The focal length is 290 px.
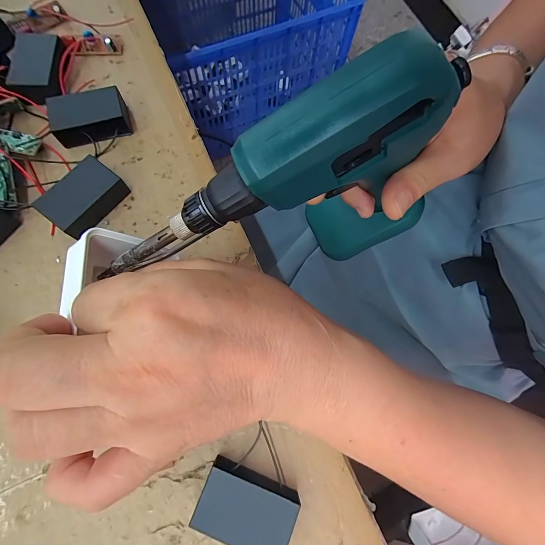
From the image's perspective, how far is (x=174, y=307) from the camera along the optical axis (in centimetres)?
9.9

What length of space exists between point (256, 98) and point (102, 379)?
3.483 ft

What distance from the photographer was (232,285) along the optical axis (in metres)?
0.12

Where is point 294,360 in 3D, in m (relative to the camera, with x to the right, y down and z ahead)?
(0.009, 0.036, 0.119)

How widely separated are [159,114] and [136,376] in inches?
8.10

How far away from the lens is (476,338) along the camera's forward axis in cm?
27.8

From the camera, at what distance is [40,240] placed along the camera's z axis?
0.19 m

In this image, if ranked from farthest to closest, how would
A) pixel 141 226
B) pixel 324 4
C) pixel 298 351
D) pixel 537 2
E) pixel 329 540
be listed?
pixel 324 4
pixel 537 2
pixel 141 226
pixel 329 540
pixel 298 351

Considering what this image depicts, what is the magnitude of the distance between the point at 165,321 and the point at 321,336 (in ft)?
0.21

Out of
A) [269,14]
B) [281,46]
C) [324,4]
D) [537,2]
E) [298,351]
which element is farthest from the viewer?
[269,14]

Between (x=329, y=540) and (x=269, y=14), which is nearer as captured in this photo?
(x=329, y=540)

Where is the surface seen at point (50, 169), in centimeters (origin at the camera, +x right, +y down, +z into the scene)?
(-15.7, -7.3, 20.8)

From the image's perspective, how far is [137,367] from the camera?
9.4 cm

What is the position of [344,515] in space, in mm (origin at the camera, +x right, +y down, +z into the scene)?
(39, 130, 158)

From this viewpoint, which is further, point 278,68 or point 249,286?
point 278,68

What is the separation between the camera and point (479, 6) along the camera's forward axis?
48.51 inches

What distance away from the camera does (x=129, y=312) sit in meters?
0.10

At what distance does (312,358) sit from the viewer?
121 millimetres

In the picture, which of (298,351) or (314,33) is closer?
(298,351)

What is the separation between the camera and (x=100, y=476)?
0.333 ft

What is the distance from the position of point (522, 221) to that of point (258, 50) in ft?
2.83

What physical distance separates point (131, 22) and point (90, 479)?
1.031 ft

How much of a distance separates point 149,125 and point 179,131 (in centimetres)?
2.4
